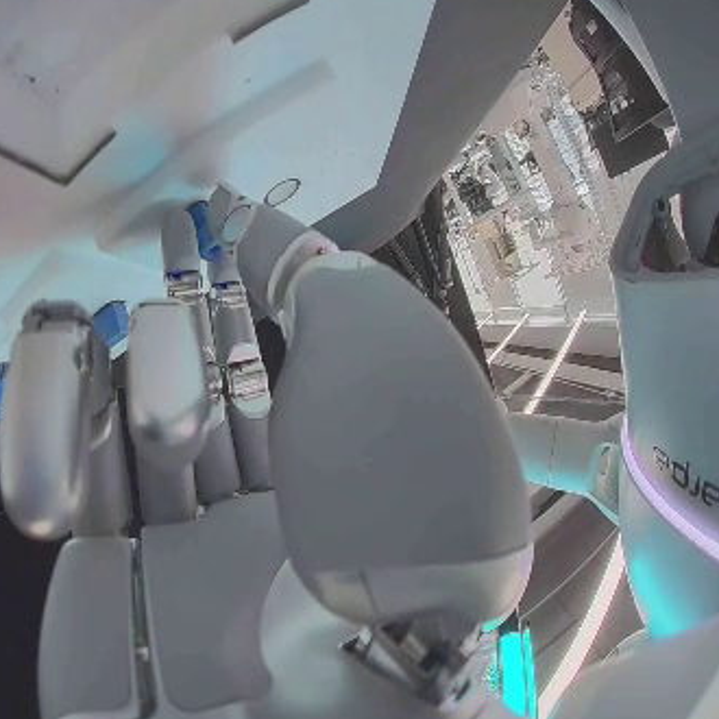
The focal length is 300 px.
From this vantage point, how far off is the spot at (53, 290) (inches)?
Approximately 3.2in.

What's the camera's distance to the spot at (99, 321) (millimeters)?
Estimated at 120mm.

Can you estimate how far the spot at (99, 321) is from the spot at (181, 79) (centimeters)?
Approximately 12.9cm.

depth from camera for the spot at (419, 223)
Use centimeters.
Around 72.1cm.

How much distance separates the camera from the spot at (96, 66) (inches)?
The camera is 1.0in from the spot at (96, 66).

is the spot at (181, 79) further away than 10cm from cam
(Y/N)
N

